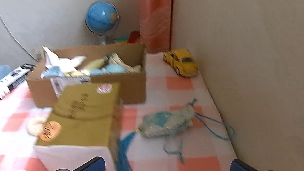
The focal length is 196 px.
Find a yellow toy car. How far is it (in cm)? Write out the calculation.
Position in the image: (180, 62)
Endpoints: (173, 70), (190, 53)
Size in pixels = √((190 - 173)² + (70 - 53)²) = 24 px
True size ≈ 5.5 cm
Distance = focal length · true size / size in pixels = 196 · 5.5 / 24 = 44.9 cm
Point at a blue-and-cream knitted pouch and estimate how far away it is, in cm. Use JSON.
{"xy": [167, 123], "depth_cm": 27.1}
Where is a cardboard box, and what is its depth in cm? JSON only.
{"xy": [133, 90], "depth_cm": 32.1}
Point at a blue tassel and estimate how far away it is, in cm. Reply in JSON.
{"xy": [124, 160], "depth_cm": 24.5}
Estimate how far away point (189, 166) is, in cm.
24.3
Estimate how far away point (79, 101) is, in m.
0.244
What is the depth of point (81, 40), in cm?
120.6
